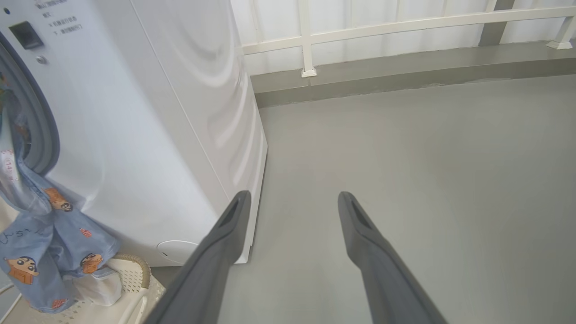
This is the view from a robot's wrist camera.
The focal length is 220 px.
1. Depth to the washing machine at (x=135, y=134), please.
~247 mm
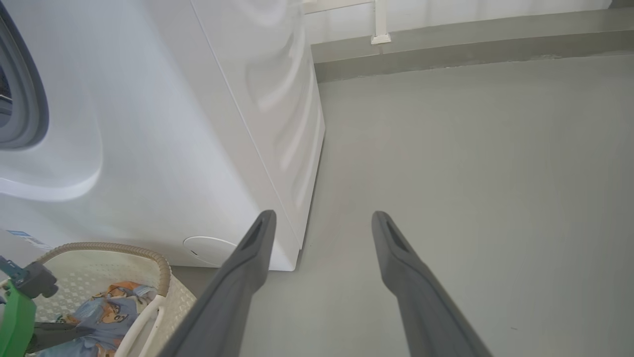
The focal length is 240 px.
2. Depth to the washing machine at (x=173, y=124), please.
~205 mm
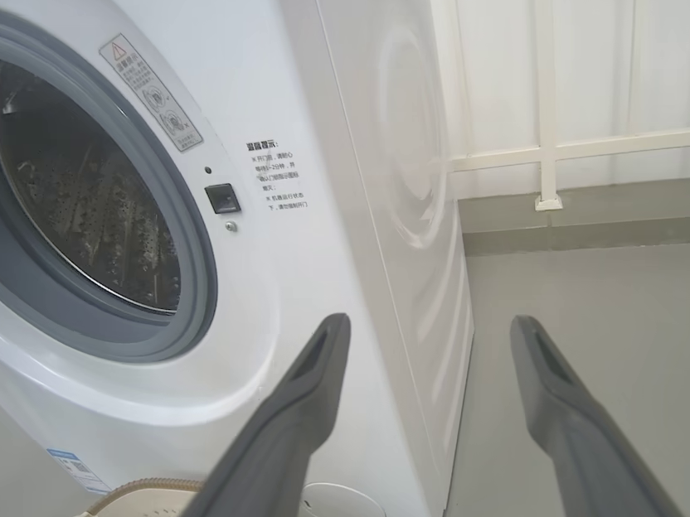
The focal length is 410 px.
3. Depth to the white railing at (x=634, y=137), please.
~948 mm
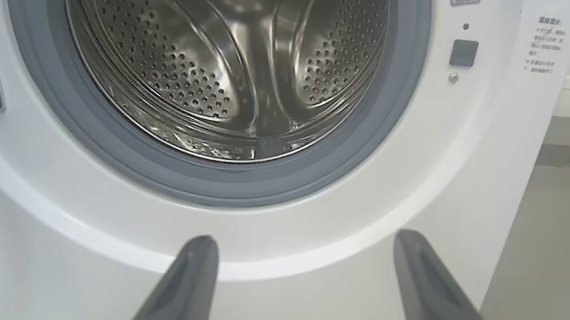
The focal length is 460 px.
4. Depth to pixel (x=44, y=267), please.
~454 mm
